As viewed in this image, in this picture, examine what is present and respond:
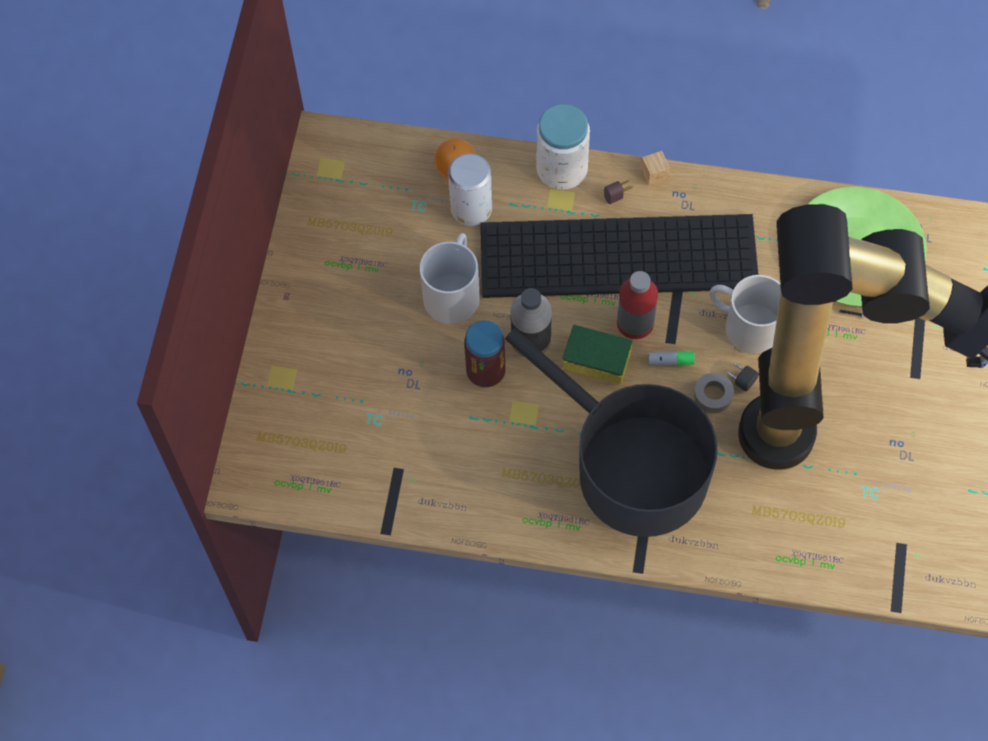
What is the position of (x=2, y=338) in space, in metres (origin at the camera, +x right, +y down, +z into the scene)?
(-0.953, -0.061, 3.697)

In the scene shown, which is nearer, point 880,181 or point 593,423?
point 593,423

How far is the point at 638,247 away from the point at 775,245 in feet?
0.717

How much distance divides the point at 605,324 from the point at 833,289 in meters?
0.675

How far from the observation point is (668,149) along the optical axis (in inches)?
151.55

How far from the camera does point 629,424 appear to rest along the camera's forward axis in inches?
114.11

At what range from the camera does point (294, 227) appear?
3055 millimetres

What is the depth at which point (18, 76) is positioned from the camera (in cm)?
394.7

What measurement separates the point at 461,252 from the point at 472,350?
18.8 centimetres

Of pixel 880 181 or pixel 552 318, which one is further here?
pixel 880 181

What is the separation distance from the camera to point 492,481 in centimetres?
286.8

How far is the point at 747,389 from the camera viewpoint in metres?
2.916

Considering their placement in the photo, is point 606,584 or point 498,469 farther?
point 606,584

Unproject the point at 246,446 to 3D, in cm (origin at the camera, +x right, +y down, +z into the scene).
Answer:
(-37.6, 11.6, 289.8)

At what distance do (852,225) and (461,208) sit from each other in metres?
0.623

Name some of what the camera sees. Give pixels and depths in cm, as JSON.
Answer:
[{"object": "plug", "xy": [615, 191], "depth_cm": 303.2}, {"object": "sponge", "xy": [597, 354], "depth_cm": 291.1}]

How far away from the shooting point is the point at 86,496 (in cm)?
355.7

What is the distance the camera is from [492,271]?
9.832 ft
